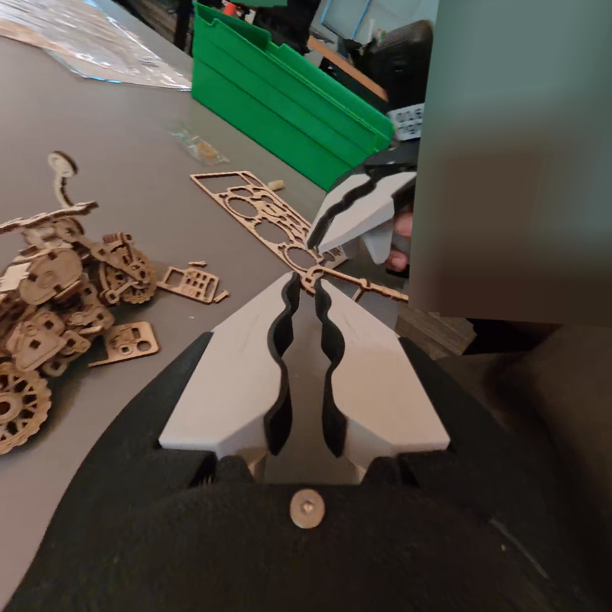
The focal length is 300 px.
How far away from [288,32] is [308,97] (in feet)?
9.683

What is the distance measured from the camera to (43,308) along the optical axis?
0.428 ft

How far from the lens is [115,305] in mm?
165

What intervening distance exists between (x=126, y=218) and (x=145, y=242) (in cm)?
2.7

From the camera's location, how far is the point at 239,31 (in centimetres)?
45.9

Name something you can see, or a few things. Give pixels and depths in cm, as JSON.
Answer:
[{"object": "wooden stick", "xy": [365, 285], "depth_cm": 20.5}, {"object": "table", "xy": [120, 134], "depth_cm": 29.7}]

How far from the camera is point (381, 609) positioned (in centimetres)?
4.0

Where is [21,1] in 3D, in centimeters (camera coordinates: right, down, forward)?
(-35.9, -38.5, 38.3)

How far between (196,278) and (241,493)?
0.611 feet

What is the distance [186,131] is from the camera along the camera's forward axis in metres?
0.358

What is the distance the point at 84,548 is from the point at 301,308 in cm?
21.0

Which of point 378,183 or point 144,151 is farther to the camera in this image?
point 144,151

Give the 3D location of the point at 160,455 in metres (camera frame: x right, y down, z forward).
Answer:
(-0.030, 0.031, 0.062)

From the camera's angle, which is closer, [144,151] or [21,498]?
[21,498]

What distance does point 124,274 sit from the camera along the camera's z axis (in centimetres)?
16.7

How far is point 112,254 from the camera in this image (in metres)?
0.158

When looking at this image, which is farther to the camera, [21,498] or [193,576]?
[21,498]

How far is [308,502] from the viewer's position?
0.052 meters
